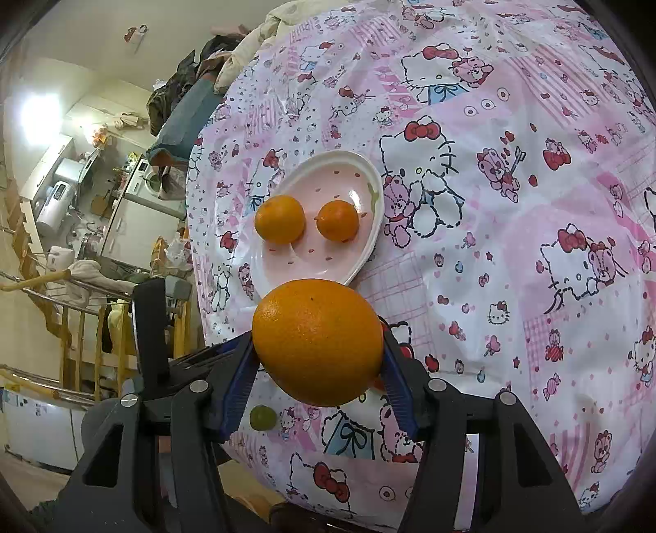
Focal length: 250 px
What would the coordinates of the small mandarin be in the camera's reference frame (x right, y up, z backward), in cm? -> (1.9, 5.0, -24.2)
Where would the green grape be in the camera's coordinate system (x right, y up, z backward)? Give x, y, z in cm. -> (-6.0, -15.8, -23.9)
